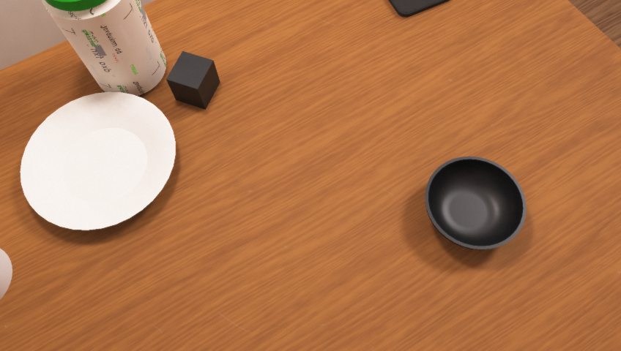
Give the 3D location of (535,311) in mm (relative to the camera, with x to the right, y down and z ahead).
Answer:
(200, 121, 454)

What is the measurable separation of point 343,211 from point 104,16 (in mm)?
279

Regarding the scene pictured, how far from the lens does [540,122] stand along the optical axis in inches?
20.98

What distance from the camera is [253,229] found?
1.609 feet

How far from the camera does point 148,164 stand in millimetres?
516

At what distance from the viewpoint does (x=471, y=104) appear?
1.783 feet

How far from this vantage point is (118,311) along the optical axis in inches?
18.14

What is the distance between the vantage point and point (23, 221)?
0.498 metres

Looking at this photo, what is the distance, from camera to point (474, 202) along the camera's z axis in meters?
0.493

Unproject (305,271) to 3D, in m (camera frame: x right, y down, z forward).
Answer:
(-0.004, 0.089, 0.473)

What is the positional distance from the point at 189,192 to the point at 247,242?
7.9cm

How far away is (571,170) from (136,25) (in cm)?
44.7

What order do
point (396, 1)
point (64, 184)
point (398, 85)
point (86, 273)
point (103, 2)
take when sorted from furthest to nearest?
point (396, 1)
point (398, 85)
point (64, 184)
point (86, 273)
point (103, 2)

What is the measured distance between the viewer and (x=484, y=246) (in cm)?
45.0

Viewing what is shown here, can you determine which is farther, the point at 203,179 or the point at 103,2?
the point at 203,179

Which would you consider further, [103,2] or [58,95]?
[58,95]

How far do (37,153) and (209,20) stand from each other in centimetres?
23.9
